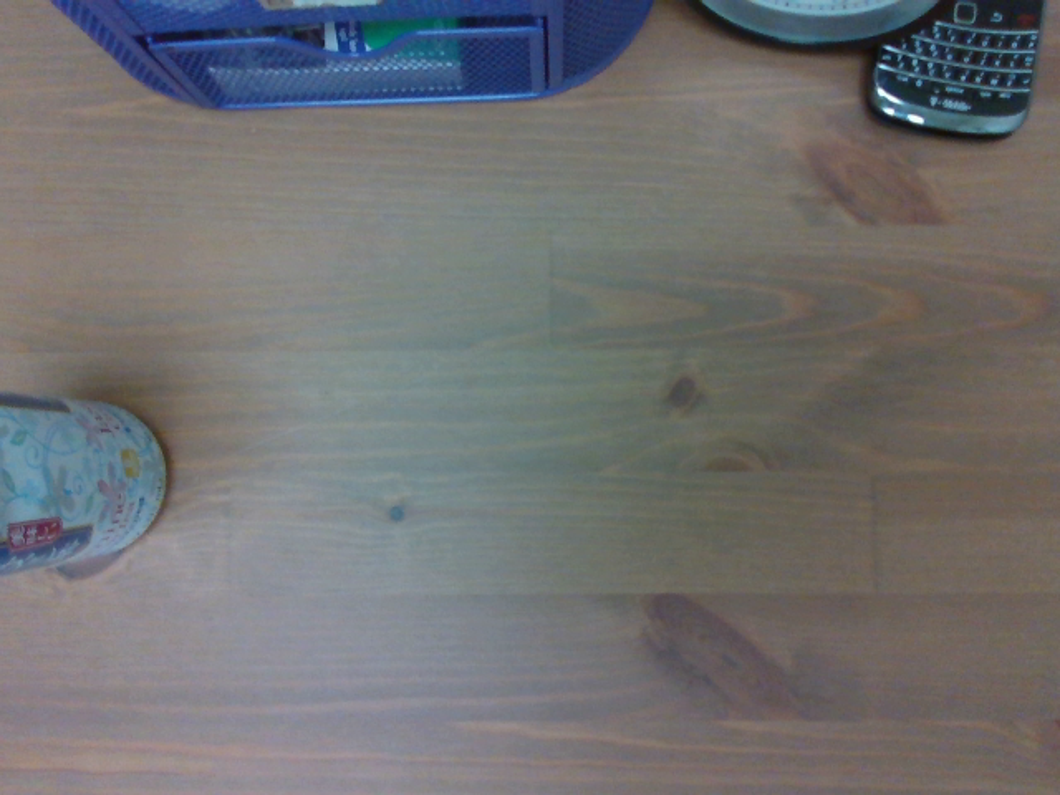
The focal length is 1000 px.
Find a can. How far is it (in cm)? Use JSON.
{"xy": [68, 484], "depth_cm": 30.2}
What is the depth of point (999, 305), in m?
0.373
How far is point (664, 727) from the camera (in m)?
0.368
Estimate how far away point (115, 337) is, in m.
0.375
